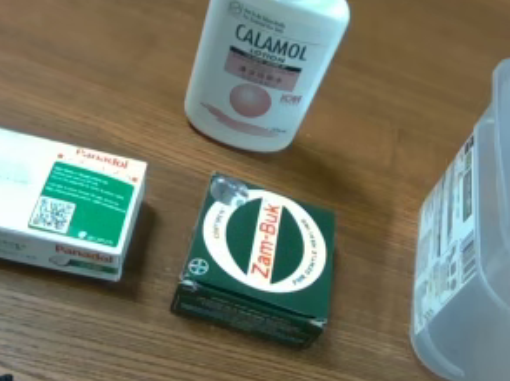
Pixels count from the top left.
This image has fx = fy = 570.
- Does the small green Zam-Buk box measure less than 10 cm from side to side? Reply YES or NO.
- YES
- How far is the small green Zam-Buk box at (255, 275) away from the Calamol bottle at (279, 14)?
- The estimated distance from the Calamol bottle at (279, 14) to the small green Zam-Buk box at (255, 275) is 11.2 cm.
